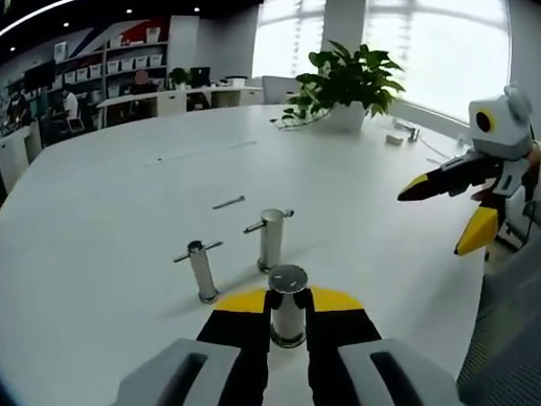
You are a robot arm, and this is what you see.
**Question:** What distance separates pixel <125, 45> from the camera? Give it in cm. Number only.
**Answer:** 308.6

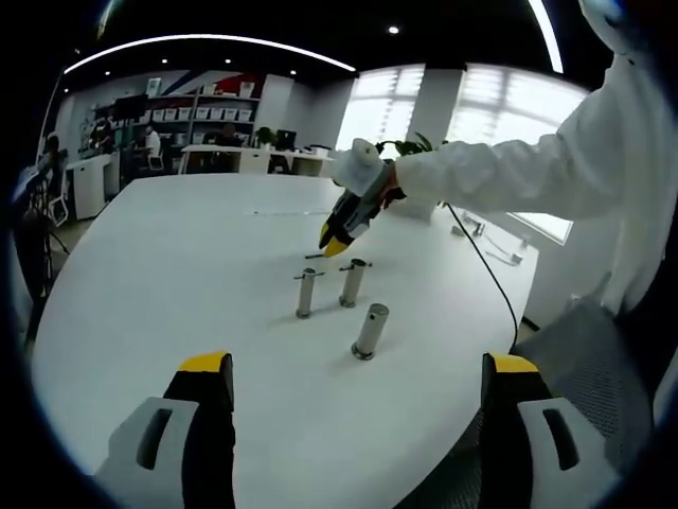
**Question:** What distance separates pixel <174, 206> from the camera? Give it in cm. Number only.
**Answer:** 44.8

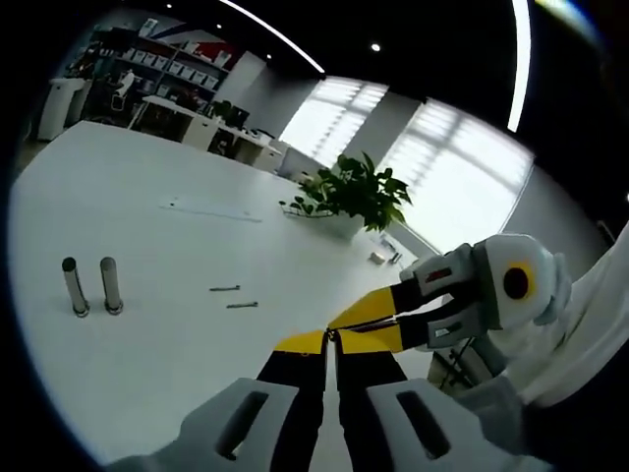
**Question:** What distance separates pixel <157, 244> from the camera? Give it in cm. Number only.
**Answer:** 24.8

